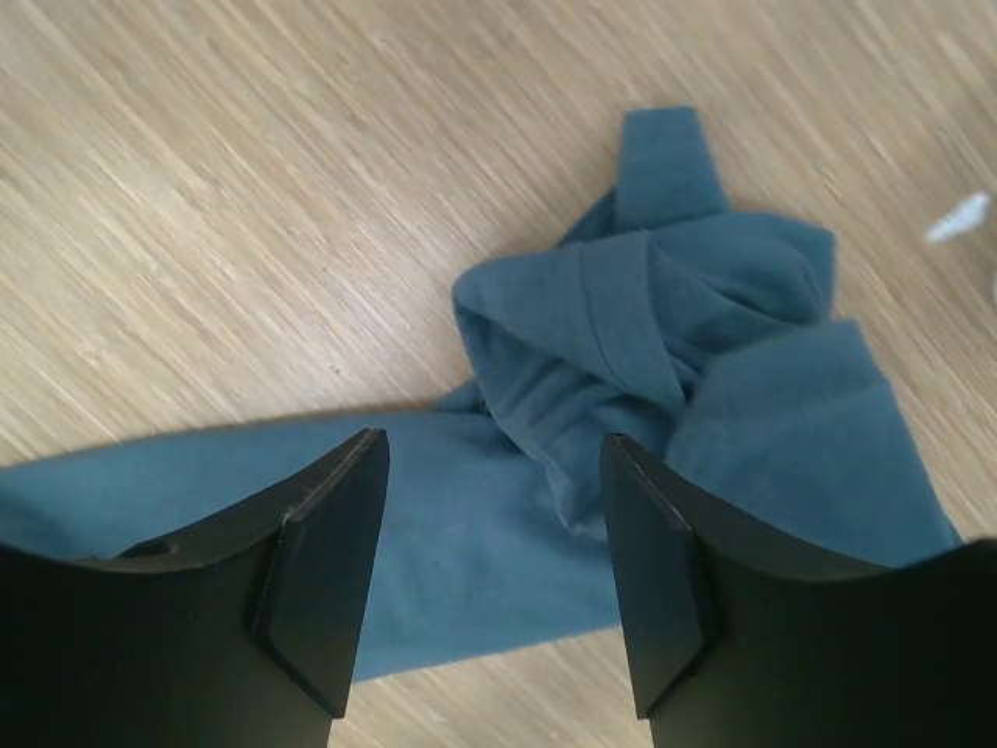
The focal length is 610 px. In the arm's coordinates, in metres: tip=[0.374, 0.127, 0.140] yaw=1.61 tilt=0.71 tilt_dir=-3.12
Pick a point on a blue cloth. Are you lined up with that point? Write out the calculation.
Blue cloth: pixel (673, 328)
Where the gripper would land if it went straight down: (490, 376)
Offset right in the picture ~ 0.070 m
Offset up in the picture ~ 0.022 m
Picture right, in the arm's axes = (cos(yaw), sin(yaw)) = (cos(1.61), sin(1.61)) = (-0.039, 0.999)
Picture up, in the arm's axes = (-sin(yaw), cos(yaw)) = (-0.999, -0.039)
Move = offset right * picture right + offset up * picture up = 0.070 * (-0.039, 0.999) + 0.022 * (-0.999, -0.039) = (-0.025, 0.069) m
Target = tip + move = (0.374, 0.127) + (-0.025, 0.069) = (0.349, 0.196) m
Length of the move = sqrt((-0.025)**2 + 0.069**2) = 0.073 m
Lined up (within 0.02 m)? 0.073 >= 0.02, so no
